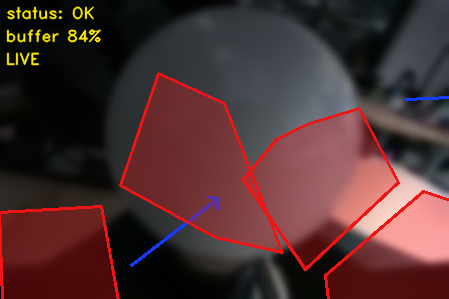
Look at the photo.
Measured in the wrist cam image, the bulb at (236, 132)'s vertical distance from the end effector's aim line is 4 cm up.
